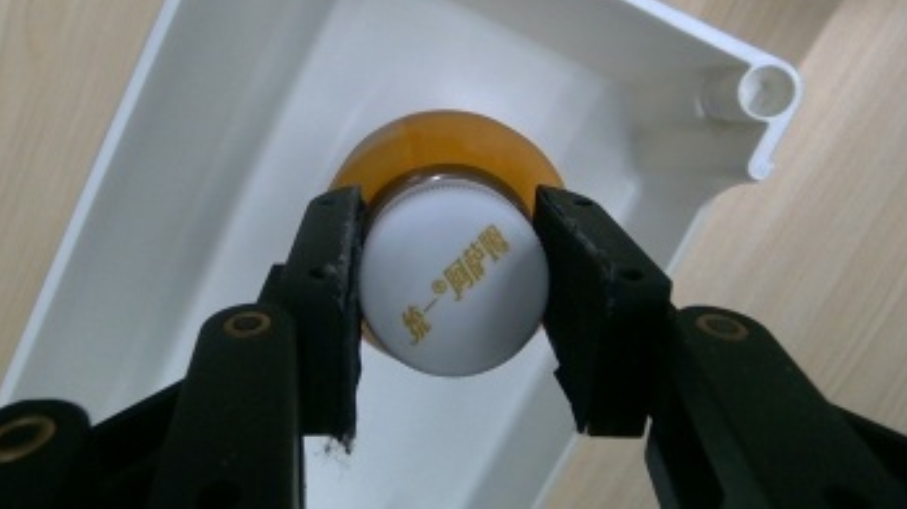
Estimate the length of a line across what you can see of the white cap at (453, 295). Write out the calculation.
Real span ≈ 3.1 cm
Edge pixels: (453, 180), (453, 375)
Apparent span = 375 - 180 = 195 px
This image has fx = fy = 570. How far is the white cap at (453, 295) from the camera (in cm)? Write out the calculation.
Depth = focal length · real span / apparent span = 570 · 3.1 / 195 = 9.1 cm
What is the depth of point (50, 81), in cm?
26.9
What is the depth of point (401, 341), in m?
0.090
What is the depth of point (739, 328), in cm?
7.0
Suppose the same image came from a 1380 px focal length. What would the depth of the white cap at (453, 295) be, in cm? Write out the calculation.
Depth = focal length · real span / apparent span = 1380 · 3.1 / 195 = 21.9 cm
